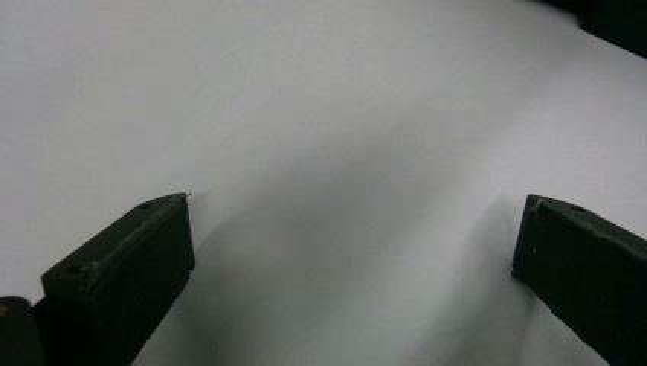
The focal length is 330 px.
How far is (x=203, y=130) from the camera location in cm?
12.6

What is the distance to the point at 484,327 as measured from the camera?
3.86 inches

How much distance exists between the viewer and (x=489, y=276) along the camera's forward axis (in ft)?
0.342

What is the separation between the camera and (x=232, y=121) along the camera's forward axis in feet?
0.420

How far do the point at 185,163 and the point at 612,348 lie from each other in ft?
0.417

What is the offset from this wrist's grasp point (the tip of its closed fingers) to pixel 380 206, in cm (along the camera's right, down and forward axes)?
(1.0, 0.1, 0.0)

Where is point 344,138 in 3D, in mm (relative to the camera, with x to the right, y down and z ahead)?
(8, -17, 125)

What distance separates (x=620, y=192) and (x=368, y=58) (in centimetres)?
10.6

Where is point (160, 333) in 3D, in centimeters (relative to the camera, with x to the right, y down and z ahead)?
(-4.1, 3.8, 8.4)

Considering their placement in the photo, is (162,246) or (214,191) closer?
(162,246)

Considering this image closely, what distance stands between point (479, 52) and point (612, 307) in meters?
0.115

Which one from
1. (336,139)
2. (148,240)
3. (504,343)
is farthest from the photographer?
(336,139)

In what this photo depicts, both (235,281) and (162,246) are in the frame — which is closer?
(162,246)

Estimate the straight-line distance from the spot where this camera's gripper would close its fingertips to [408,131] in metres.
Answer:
0.038

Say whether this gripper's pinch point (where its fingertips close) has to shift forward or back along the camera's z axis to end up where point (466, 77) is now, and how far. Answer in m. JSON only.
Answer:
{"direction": "forward", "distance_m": 0.025}

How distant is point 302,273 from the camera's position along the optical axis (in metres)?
0.104

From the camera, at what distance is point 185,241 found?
8.4 cm

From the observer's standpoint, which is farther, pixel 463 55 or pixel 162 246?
pixel 463 55

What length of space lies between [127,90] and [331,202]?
9.6 cm

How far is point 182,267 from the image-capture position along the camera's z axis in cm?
8.3

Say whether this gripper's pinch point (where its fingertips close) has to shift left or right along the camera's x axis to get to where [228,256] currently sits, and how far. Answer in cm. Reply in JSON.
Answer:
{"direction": "left", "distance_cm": 4.0}

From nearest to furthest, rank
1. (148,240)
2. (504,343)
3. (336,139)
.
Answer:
(148,240) < (504,343) < (336,139)

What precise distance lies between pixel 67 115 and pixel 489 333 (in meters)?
0.168

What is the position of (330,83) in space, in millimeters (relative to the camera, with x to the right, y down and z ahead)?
(3, -41, 136)

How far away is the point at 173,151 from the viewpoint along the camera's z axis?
0.122m

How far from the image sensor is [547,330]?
3.36 inches

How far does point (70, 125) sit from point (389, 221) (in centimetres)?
12.5
